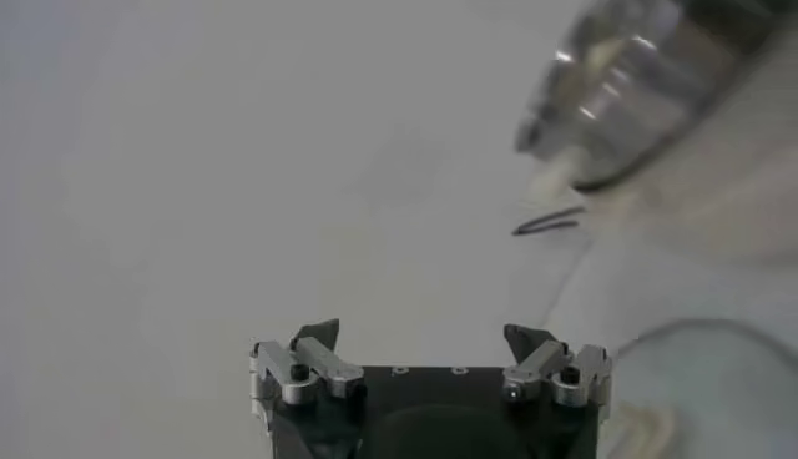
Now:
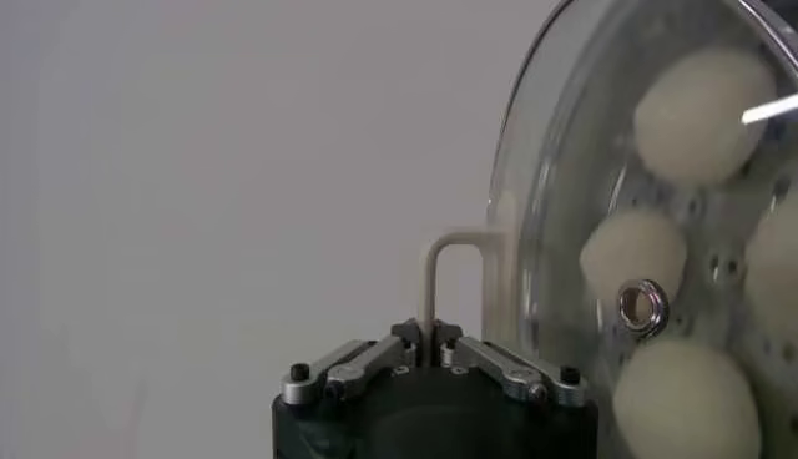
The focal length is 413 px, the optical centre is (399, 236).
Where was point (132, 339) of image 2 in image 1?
[237, 74]
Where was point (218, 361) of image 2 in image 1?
[291, 113]
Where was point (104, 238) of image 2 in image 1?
out of view
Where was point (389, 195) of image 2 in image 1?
[457, 47]
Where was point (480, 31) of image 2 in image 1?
out of view
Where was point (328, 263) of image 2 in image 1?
[394, 77]
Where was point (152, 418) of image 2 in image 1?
[231, 133]
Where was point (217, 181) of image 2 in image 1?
out of view
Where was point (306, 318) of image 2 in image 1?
[364, 109]
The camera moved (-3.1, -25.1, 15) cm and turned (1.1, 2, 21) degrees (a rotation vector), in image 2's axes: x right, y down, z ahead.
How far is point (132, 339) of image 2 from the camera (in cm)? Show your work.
In image 1: (237, 74)
Lens distortion: small
With the camera's turn undone = (237, 74) rotated by (-1.1, -2, -21) degrees = (175, 152)
Shift in y = 152 - 339 = -187 px
Pixels from centre = 152 - 236 = -84 px
Depth = (focal length * move down - pixels from centre * move ahead) / shift = (413 * (-25.1) - (-84) * 15) / (-187) = (-10366.3 - (-1260)) / (-187) = -9106.3 / (-187) = 48.7 cm
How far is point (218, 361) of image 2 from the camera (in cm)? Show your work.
In image 1: (291, 113)
Lens distortion: small
With the camera's turn undone = (291, 113) rotated by (-1.1, -2, -21) degrees = (240, 170)
Shift in y = 170 - 361 = -191 px
Pixels from centre = 170 - 236 = -66 px
Depth = (focal length * move down - pixels from centre * move ahead) / shift = (413 * (-25.1) - (-66) * 15) / (-191) = (-10366.3 - (-990)) / (-191) = -9376.3 / (-191) = 49.1 cm
